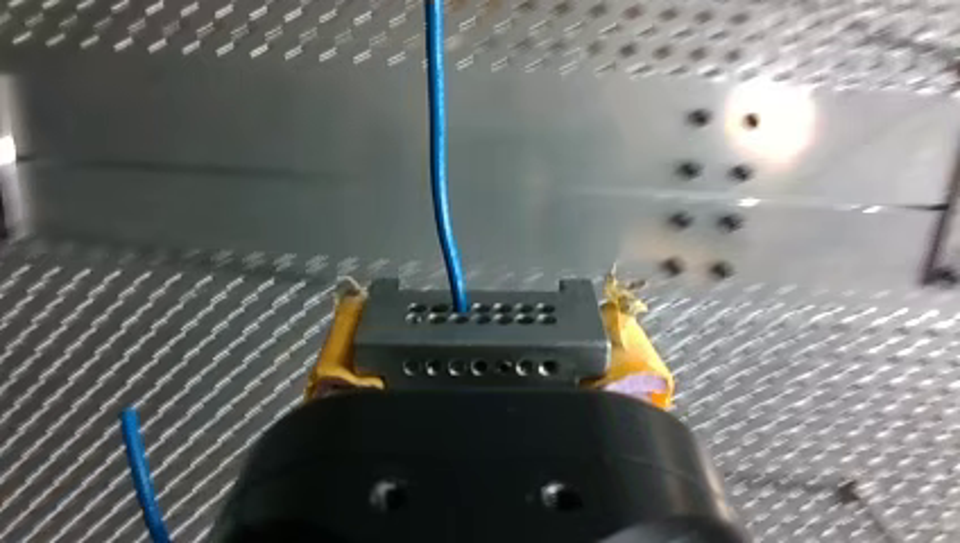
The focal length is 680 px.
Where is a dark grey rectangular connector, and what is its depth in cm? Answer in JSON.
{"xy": [528, 338], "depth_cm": 11.9}
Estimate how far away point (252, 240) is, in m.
0.430
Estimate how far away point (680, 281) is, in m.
0.432
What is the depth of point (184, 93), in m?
0.403
